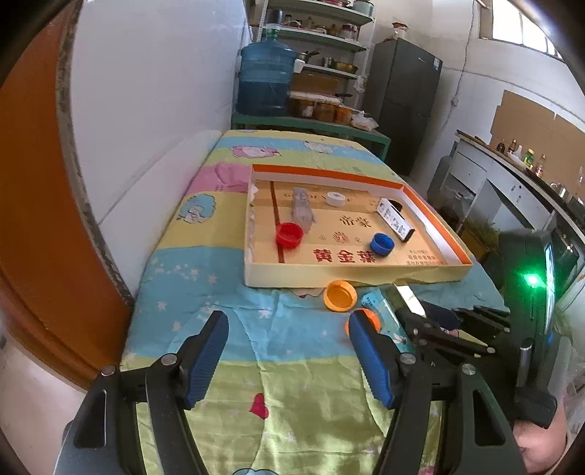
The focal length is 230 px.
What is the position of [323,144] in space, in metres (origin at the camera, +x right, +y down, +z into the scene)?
(0.105, -0.344, 0.634)

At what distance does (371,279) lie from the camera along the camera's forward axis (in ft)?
0.708

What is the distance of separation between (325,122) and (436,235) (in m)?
0.916

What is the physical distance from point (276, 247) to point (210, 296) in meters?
0.092

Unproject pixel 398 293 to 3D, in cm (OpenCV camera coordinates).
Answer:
(11.0, 3.8, 20.5)

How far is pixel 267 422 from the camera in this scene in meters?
0.121

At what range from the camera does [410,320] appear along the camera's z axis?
6.85 inches

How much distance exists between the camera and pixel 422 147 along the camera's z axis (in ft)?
6.299

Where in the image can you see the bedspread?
[234, 329]

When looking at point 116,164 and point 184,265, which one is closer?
point 116,164

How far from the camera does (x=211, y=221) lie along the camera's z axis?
0.269 metres

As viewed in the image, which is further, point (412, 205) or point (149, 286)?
point (412, 205)

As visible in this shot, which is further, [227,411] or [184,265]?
[184,265]

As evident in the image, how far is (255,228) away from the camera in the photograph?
0.870 ft

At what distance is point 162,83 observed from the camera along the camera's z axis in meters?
0.177

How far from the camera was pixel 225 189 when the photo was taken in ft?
1.095

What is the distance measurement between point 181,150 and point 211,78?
0.265 meters

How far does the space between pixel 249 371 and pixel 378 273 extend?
0.491 ft
